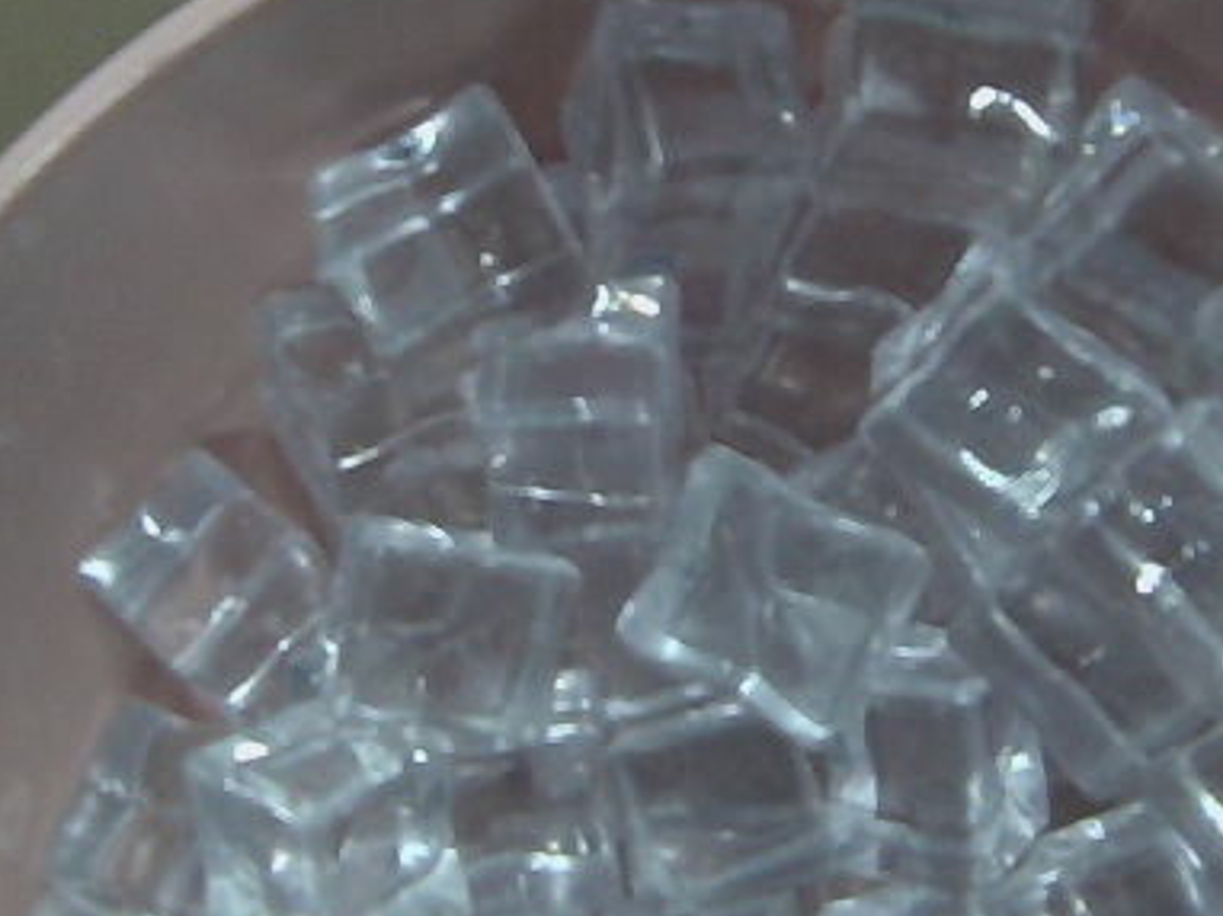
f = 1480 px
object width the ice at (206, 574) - 2.4 cm
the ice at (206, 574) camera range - 16.3 cm
